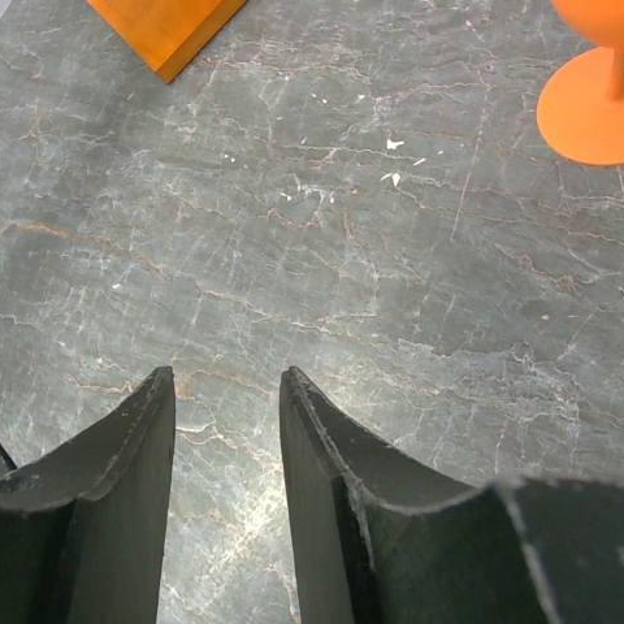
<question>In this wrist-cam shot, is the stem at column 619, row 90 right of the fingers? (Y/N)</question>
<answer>Y</answer>
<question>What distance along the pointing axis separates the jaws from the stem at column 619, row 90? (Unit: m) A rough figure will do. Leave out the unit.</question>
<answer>0.20</answer>
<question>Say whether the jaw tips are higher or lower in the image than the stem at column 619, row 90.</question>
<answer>lower</answer>
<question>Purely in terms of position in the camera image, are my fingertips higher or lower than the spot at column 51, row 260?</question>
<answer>lower</answer>
